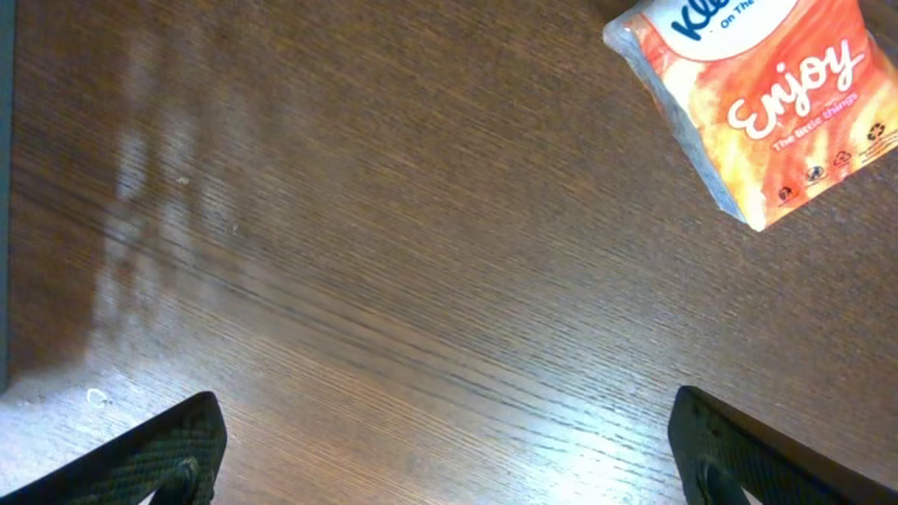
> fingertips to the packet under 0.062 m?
no
